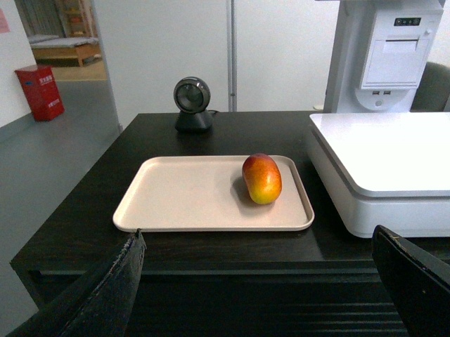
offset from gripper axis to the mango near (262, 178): 4.2 cm to the right, 16.4 cm down
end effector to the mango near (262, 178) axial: 30.6 cm
